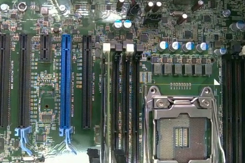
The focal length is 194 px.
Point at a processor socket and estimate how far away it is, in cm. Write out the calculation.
Location: (181, 132)
Endpoints: (143, 135), (220, 137)
Span in the image = √((220 − 143)² + (137 − 135)²) = 77 px
Actual span ≈ 7.9 cm
Distance = focal length × actual span / span in the image = 194 × 7.9 / 77 = 19.9 cm
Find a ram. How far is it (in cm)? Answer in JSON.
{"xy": [107, 111], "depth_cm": 19.5}
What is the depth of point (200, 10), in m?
0.203
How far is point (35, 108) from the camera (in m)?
0.193
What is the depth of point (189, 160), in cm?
19.4
